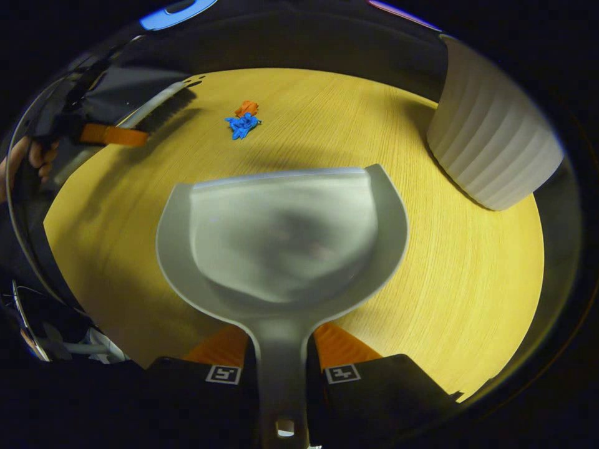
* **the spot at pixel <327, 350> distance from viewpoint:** 0.086 m
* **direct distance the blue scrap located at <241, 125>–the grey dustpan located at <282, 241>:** 0.194 m
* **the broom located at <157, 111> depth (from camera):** 0.186 m
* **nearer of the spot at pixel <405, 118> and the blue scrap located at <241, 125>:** the blue scrap located at <241, 125>
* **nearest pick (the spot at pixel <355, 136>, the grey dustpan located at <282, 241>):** the grey dustpan located at <282, 241>
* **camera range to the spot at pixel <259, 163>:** 0.222 m
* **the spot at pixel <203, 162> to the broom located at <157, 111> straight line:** 0.128 m
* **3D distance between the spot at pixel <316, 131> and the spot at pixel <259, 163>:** 0.098 m
